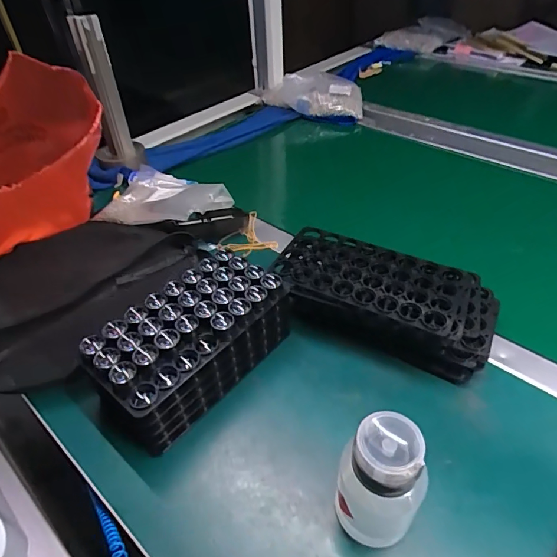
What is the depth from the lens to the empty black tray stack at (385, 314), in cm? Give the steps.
Edges: (279, 254), (491, 346)
True size parallel to the image plane ≈ 26.1 cm
Size in pixels = √((491 − 279)² + (346 − 254)²) = 231 px
Focal length ≈ 420 px
Distance from the camera = focal length × true size / size in pixels = 420 × 26.1 / 231 = 47.5 cm
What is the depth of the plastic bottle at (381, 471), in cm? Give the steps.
Edges: (396, 412), (369, 546)
True size parallel to the image plane ≈ 10.0 cm
Size in pixels = √((396 − 369)² + (546 − 412)²) = 137 px
Distance from the camera = focal length × true size / size in pixels = 420 × 10.0 / 137 = 30.7 cm
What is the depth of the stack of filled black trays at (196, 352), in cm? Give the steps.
Edges: (107, 417), (269, 271)
True size parallel to the image plane ≈ 22.5 cm
Size in pixels = √((269 − 107)² + (417 − 271)²) = 218 px
Distance from the camera = focal length × true size / size in pixels = 420 × 22.5 / 218 = 43.3 cm
